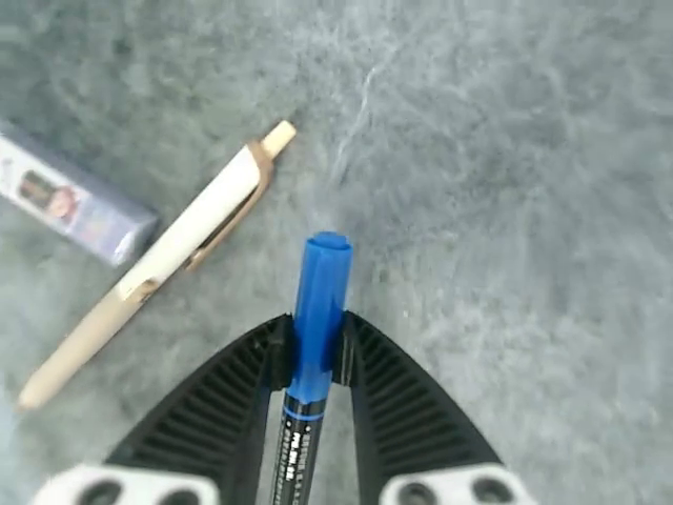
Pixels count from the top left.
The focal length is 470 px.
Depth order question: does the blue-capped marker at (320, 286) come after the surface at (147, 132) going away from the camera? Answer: no
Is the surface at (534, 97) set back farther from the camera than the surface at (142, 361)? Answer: no
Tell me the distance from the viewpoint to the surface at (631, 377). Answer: Depth: 15.7 cm.
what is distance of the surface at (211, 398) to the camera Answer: Looks like 9.9 cm.
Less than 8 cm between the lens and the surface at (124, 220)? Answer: no
